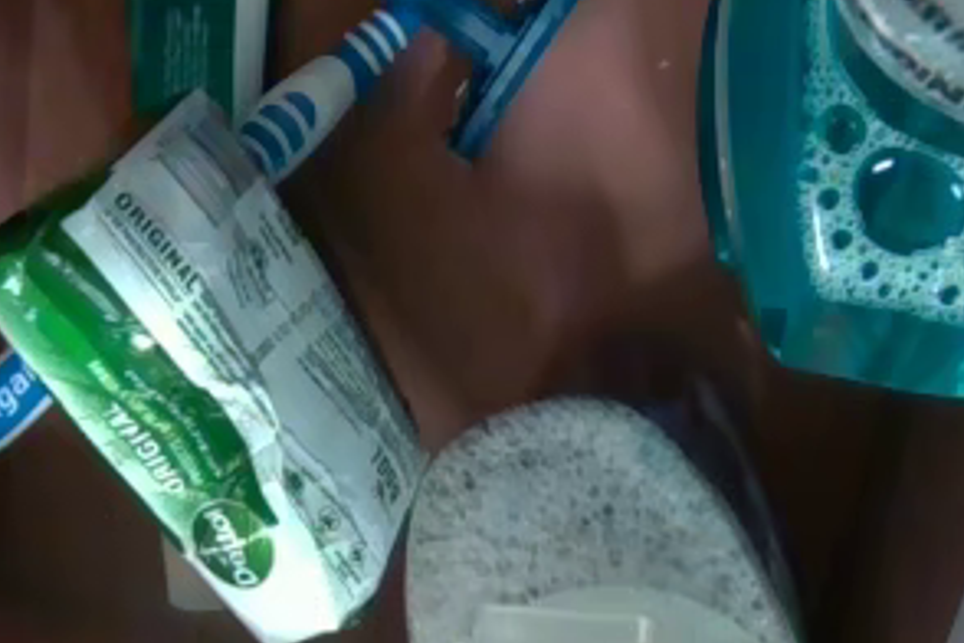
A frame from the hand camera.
In a depth map where nearer surfaces are rendered brighter, which of the bottle at (929, 175) or the green soap pack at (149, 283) would appear darker?
Answer: the green soap pack
Would a coin placed midway between the bottle at (929, 175) and the green soap pack be on the right of the green soap pack in the photo?
Answer: yes
Suppose you stand behind the camera facing the same way. Which shoulder, left or right, is the bottle at (929, 175) closer to?
Answer: right
